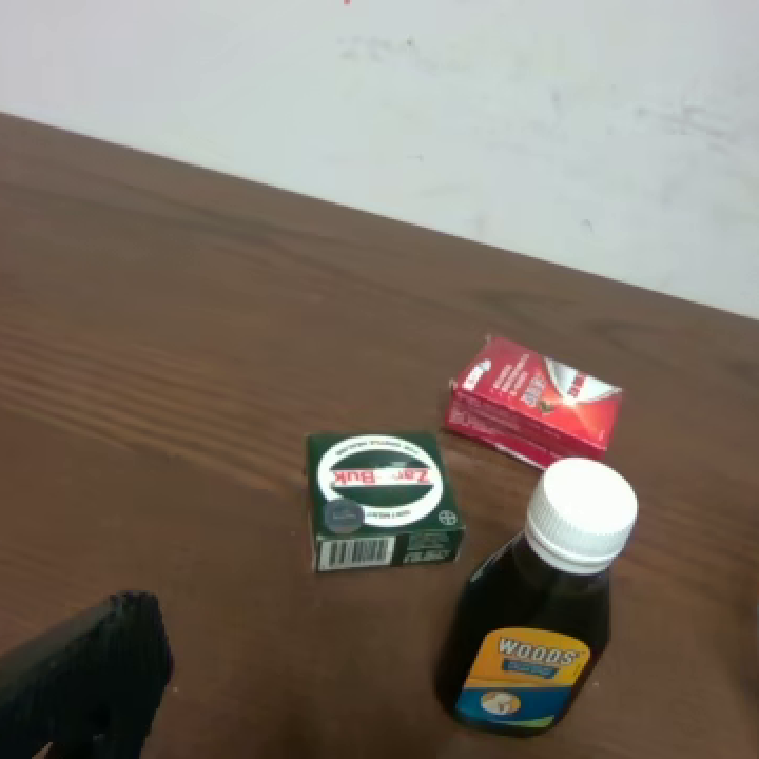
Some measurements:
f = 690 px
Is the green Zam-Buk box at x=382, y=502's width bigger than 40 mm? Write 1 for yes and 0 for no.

1

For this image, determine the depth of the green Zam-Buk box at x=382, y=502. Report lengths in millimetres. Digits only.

294

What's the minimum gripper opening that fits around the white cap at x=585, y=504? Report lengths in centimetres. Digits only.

2.8

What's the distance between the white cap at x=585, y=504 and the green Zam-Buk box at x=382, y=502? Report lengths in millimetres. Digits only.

123

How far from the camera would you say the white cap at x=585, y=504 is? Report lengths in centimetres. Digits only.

19.5

